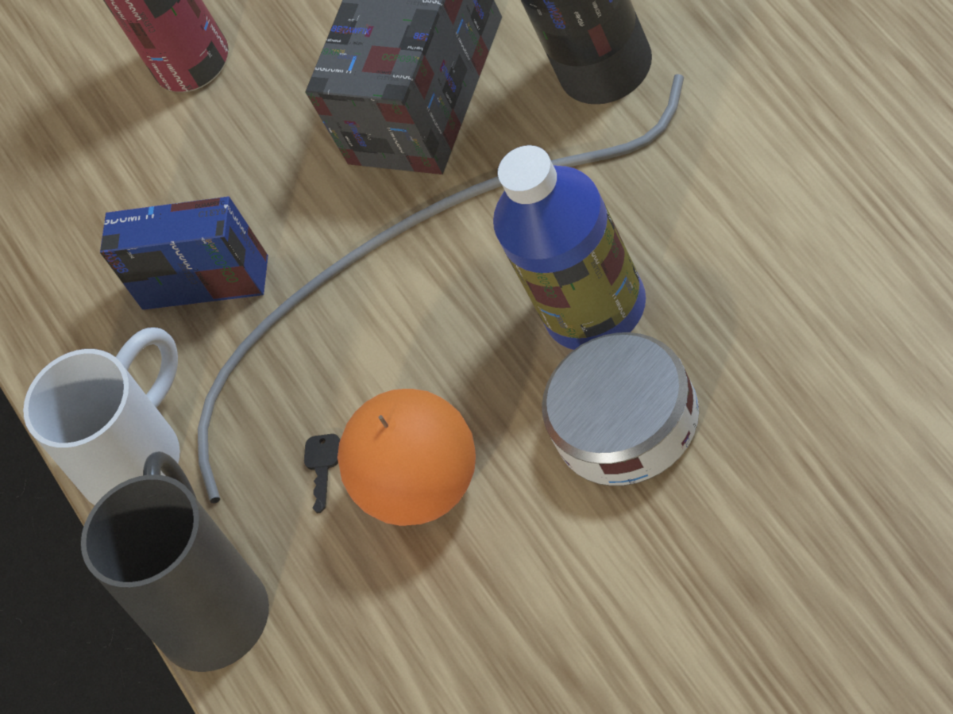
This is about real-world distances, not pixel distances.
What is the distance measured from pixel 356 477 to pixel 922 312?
0.332 metres

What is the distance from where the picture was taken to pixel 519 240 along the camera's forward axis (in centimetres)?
168.7

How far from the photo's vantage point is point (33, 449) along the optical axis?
2740mm

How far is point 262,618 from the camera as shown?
1733 millimetres

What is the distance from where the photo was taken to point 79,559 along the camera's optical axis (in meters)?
2.662

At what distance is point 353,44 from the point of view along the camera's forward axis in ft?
6.031

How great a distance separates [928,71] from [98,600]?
3.590 ft

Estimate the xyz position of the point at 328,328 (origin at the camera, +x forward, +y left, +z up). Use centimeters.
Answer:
(183.4, 8.9, 1.8)

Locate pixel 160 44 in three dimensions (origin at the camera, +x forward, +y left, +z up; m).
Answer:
(1.919, 0.200, 0.198)

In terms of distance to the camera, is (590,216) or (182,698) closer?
(590,216)

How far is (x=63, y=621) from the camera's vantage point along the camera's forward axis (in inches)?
103.67

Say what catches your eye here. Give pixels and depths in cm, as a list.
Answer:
- can [620, 408]: 169.9 cm
- key [321, 464]: 178.0 cm

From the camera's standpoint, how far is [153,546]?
1733 mm

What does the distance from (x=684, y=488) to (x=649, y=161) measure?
229 millimetres

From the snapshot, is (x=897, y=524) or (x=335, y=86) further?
(x=335, y=86)

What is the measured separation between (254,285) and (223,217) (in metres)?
0.057

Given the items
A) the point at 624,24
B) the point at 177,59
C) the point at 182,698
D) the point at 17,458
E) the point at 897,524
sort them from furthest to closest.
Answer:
the point at 17,458 > the point at 182,698 > the point at 177,59 > the point at 624,24 > the point at 897,524

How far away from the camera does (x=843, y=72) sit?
5.959 feet
